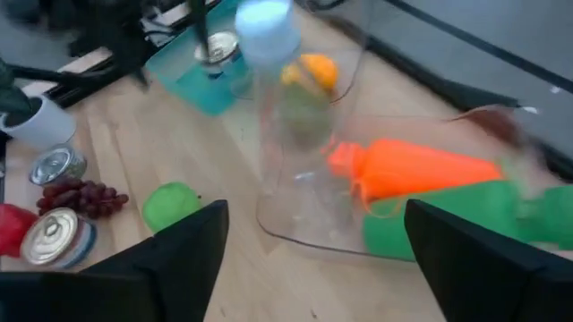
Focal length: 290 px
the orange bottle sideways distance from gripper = 11.5 centimeters right
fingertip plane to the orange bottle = 21.1 centimeters
